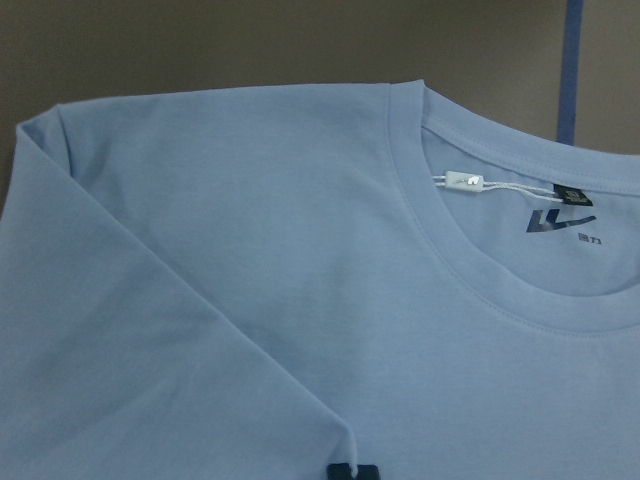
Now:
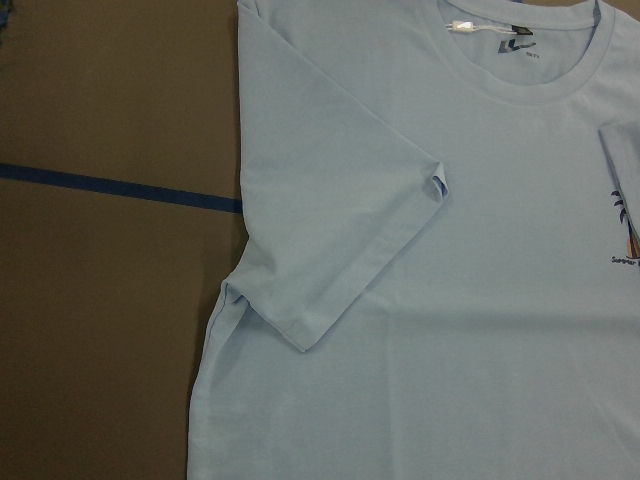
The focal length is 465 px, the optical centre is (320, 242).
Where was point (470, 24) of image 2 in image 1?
[478, 179]
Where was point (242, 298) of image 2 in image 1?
out of view
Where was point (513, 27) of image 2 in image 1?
[556, 188]
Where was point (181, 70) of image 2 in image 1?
out of view
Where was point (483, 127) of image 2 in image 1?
[489, 379]
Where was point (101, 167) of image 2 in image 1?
out of view
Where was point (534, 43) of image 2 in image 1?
[593, 217]
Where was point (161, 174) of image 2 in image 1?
out of view
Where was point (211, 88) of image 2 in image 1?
out of view
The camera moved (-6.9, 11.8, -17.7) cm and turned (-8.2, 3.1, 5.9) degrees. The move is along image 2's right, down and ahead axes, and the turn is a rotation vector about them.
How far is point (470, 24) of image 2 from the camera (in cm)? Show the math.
In image 1: (478, 179)
Lens distortion: small
Corrected for the turn = (478, 179) rotated by (8.2, -3.1, -5.9) degrees = (444, 96)
Parallax in y = 96 - 24 = 72 px
Pixels from centre = 96 - 242 = -146 px
Depth = (focal length * move down - pixels from centre * move ahead) / parallax = (465 * 11.8 - (-146) * (-17.7)) / 72 = (5487 - 2584.2) / 72 = 2902.8 / 72 = 40.3 cm
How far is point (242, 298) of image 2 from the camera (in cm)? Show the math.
In image 1: out of view, so can't triangulate
Estimated depth ~ 31.5 cm
